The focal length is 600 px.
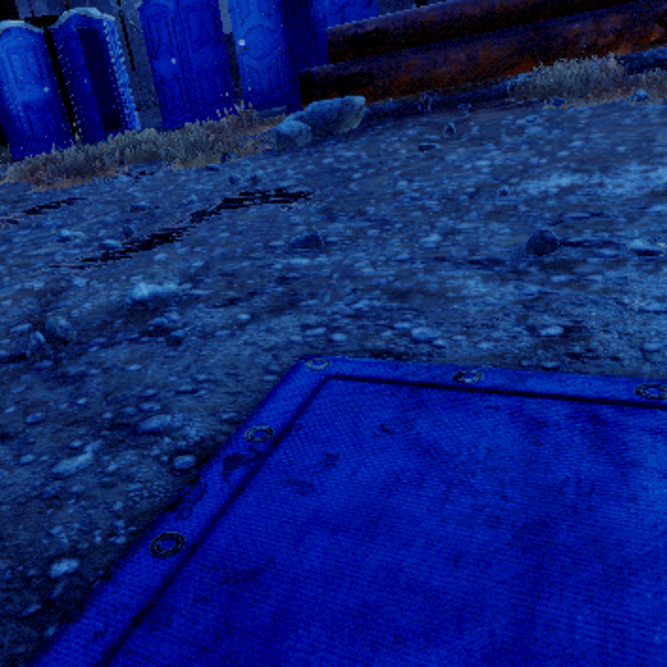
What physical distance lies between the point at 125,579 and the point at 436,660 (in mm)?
559

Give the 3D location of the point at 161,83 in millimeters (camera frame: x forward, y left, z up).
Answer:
(11874, 3463, 4860)

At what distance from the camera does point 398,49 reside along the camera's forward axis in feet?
24.9

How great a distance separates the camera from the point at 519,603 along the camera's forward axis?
3.12 feet

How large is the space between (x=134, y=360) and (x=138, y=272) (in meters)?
1.12

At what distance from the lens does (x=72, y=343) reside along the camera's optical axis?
7.25ft

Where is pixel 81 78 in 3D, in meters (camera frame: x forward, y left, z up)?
(11.73, 5.04, 5.03)

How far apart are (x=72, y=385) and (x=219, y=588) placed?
1127 mm

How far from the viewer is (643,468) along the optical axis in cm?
122

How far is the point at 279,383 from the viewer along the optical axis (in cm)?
167

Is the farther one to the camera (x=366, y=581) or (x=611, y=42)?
(x=611, y=42)

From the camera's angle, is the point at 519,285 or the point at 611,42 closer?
the point at 519,285

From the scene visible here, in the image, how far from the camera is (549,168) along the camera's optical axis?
3.78m

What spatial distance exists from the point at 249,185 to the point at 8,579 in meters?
4.12

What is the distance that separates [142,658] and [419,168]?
3932mm

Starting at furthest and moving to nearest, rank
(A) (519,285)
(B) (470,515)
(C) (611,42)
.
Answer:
1. (C) (611,42)
2. (A) (519,285)
3. (B) (470,515)

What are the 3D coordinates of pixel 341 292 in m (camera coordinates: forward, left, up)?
(2.34, -0.01, 0.14)

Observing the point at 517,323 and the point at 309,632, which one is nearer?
the point at 309,632

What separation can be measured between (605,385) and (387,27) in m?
6.97

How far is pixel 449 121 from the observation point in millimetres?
6308

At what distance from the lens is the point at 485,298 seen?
2.12 meters

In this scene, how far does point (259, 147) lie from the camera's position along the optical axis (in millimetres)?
6548

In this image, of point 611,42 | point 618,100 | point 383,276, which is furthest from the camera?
point 611,42
